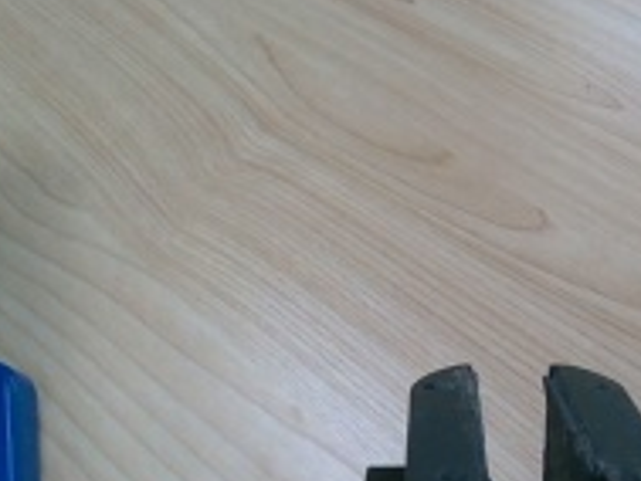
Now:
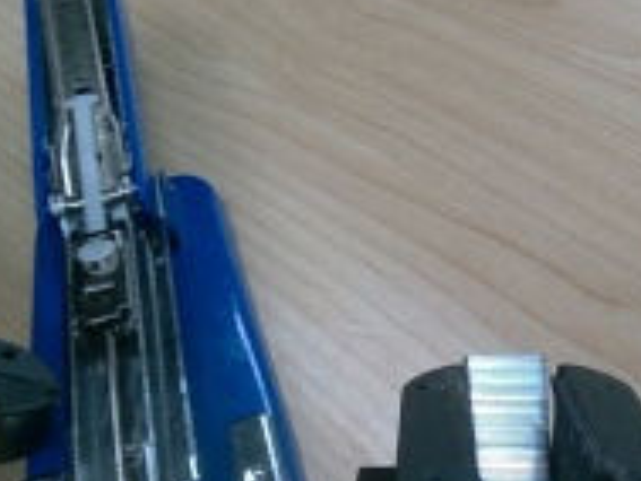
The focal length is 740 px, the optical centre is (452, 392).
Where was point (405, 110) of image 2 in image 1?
[261, 281]
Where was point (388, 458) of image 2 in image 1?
out of view
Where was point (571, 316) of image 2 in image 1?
out of view
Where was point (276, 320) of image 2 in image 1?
out of view
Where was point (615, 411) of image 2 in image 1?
on the gripper
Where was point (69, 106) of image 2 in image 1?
out of view
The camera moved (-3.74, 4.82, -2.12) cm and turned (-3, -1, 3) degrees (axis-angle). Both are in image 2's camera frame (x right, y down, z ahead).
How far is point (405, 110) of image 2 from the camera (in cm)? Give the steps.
In image 1: (261, 281)
Lens distortion: small
Without the rotation = (261, 281) rotated by (3, 1, -3) degrees = (266, 252)
Shift in y = 252 - 110 = 142 px
Pixels from centre = 252 - 392 = -140 px
Depth = (focal length * move down - pixels from centre * move ahead) / shift = (740 * 4.82 - (-140) * (-2.12)) / 142 = (3566.8 - 296.8) / 142 = 3270 / 142 = 23.0 cm
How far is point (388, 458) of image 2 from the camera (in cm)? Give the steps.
In image 1: out of view, so can't triangulate
Depth by eye: about 16.9 cm
